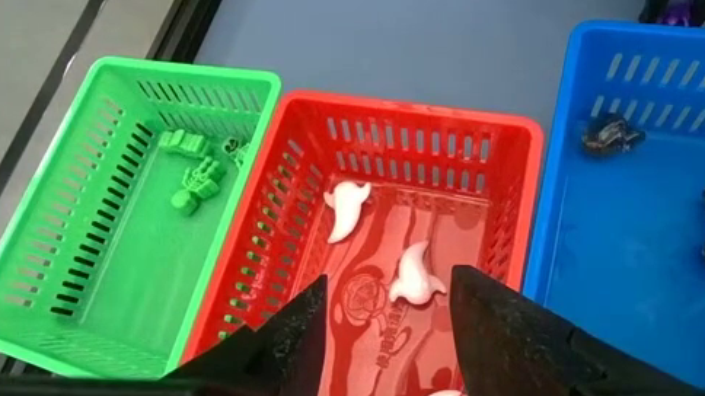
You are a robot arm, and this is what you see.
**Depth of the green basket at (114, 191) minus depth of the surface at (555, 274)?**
The range offset of the green basket at (114, 191) beyond the surface at (555, 274) is 4.9 cm.

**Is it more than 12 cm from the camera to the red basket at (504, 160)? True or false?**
true

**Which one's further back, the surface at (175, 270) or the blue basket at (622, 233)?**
Between the surface at (175, 270) and the blue basket at (622, 233), the object deeper in the scene is the surface at (175, 270).

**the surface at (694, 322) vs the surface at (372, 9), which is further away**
Of the surface at (694, 322) and the surface at (372, 9), the one with the larger depth is the surface at (372, 9).

